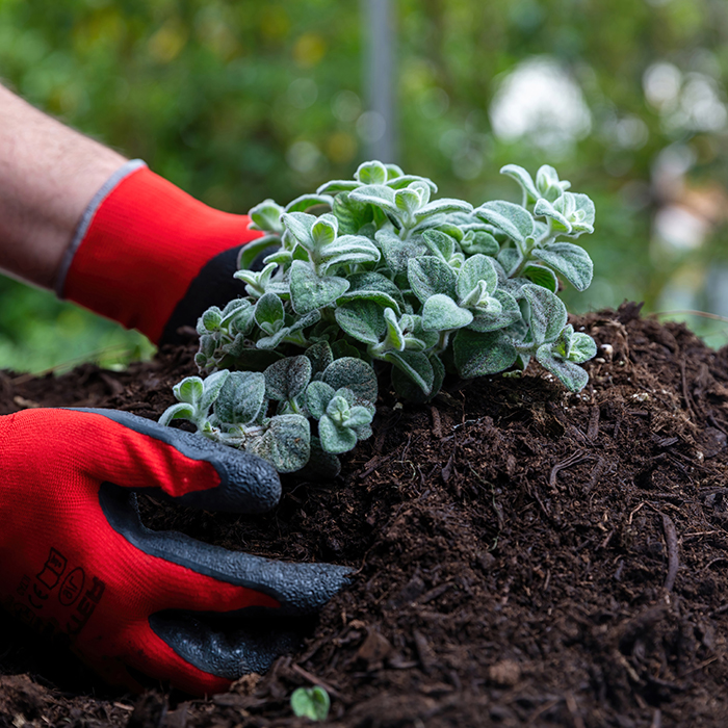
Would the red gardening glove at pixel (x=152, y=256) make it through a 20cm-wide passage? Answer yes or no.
Yes.
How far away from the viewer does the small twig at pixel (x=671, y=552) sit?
The z-distance from the camera to the small twig at pixel (x=671, y=552) is 0.463m.
